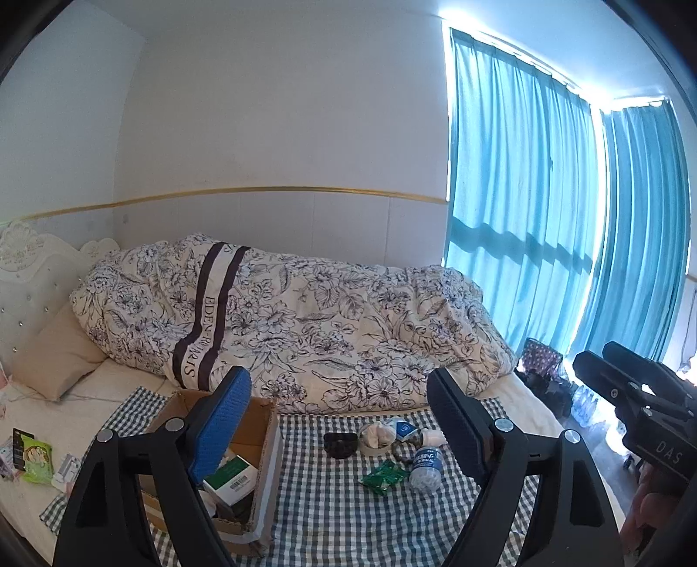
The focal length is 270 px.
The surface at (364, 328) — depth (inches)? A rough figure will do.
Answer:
Around 33in
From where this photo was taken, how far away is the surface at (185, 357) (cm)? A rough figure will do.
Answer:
Around 64cm
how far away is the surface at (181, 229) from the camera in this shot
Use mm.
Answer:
Around 1299mm
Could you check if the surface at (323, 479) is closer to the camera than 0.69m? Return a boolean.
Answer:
True
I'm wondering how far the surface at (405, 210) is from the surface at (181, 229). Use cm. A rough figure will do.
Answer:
Around 124cm
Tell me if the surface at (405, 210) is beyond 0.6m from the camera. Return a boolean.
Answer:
True
